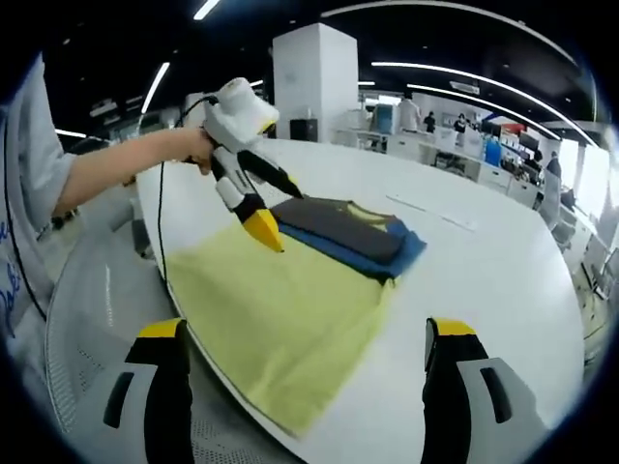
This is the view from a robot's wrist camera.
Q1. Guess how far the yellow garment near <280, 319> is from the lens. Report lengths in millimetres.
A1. 242

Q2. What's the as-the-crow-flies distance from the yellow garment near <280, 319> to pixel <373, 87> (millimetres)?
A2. 6595

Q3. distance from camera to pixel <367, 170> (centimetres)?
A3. 78.0

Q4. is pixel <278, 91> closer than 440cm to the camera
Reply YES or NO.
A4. YES

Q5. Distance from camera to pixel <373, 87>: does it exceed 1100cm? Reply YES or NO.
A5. NO

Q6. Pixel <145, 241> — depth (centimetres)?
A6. 105.0

